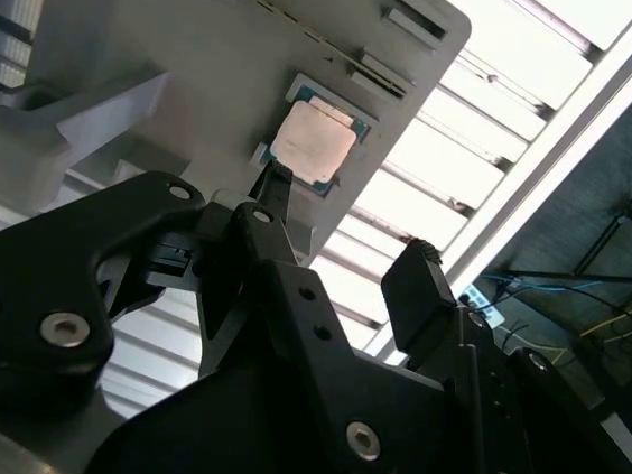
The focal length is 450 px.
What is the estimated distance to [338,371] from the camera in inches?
2.93

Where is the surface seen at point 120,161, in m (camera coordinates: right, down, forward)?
(-0.112, -0.043, 0.254)

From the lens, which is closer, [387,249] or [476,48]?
[476,48]

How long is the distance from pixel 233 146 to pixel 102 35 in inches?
3.84

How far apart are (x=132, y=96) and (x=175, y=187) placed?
147 mm

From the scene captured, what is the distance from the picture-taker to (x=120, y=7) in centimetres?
25.2

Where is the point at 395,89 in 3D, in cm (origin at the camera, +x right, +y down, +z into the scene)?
(4.4, -8.2, 24.7)

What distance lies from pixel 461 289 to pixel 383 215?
0.290 ft

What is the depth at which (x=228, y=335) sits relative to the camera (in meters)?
0.100

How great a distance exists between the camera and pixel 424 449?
75mm

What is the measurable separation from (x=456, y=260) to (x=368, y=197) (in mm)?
85

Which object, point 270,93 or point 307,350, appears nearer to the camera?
point 307,350

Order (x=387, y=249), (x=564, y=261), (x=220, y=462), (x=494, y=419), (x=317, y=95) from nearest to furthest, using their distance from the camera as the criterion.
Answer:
(x=220, y=462), (x=494, y=419), (x=317, y=95), (x=387, y=249), (x=564, y=261)

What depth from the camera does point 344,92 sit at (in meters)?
0.271

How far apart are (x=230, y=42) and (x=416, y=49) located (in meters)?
0.108

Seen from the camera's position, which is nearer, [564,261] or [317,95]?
[317,95]

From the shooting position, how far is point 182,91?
27.3 cm

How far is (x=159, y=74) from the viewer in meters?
0.263

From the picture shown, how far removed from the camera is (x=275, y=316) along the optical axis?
0.084 metres

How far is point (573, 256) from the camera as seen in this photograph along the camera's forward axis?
49.93 inches

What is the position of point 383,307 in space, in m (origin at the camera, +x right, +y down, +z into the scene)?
(0.054, 0.057, 0.356)

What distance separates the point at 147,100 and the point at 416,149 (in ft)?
0.558

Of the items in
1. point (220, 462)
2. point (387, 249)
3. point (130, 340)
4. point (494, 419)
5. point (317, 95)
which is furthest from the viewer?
point (130, 340)
